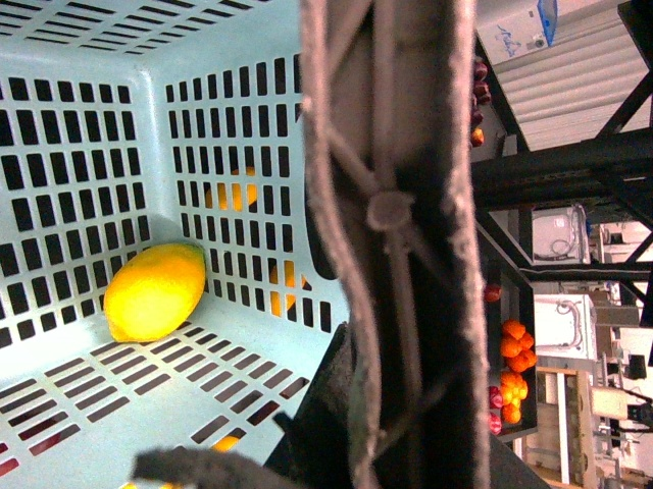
Between the spot at (x=236, y=221) and the spot at (x=99, y=39), the one lying at greater depth is the spot at (x=236, y=221).
In the comparison between the spot at (x=185, y=51) and the spot at (x=74, y=21), the closer to the camera is the spot at (x=74, y=21).
A string stretched from the spot at (x=236, y=221) to the spot at (x=99, y=39) would measure 6 in.
The image puts the spot at (x=57, y=245) at a depth of 11 in.
